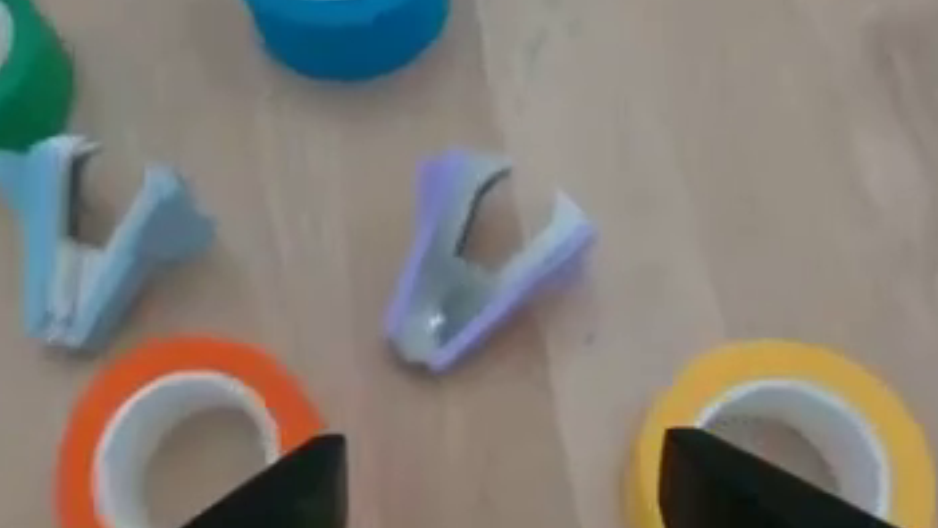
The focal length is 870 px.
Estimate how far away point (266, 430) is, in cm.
20.0
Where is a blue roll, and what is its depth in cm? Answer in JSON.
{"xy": [341, 33], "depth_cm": 24.3}
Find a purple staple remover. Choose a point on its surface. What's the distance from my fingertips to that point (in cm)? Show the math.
Where the fingertips would meet: pixel (505, 467), depth ≈ 10.9 cm
Purple staple remover: pixel (454, 301), depth ≈ 21.7 cm
Forward = object depth - fingertip depth = 21.7 - 10.9 = 10.8 cm
Right of the fingertips ≈ -0.2 cm
Down from the fingertips ≈ -2.3 cm
Straight-line distance = sqrt(forward^2 + right^2 + down^2) = sqrt(10.8^2 + (-0.2)^2 + (-2.3)^2) = 11.0 cm
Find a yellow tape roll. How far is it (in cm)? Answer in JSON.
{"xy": [786, 381], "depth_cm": 19.4}
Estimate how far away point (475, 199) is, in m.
0.223
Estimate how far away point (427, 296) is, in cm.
21.9
